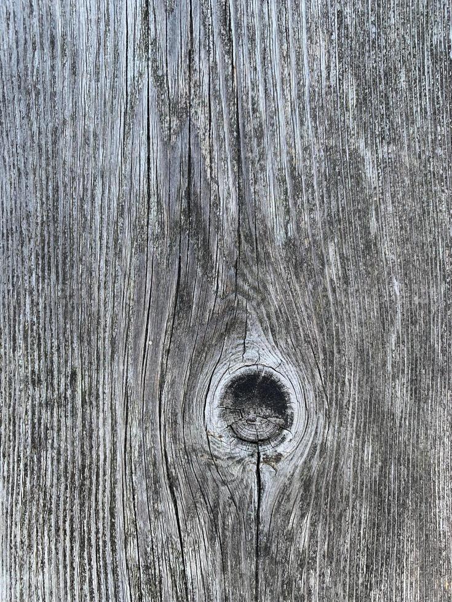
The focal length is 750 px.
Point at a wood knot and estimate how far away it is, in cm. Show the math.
Location: (256, 405)
Edges: (246, 367), (267, 441)
Size in the image = sqrt((267 - 246)^2 + (441 - 367)^2) = 77 px
Physical size ≈ 2.9 cm
Depth = focal length * physical size / size in the image = 750 * 2.9 / 77 = 28.2 cm
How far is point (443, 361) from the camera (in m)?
0.288
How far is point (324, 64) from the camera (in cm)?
28.1
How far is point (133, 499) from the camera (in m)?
0.286
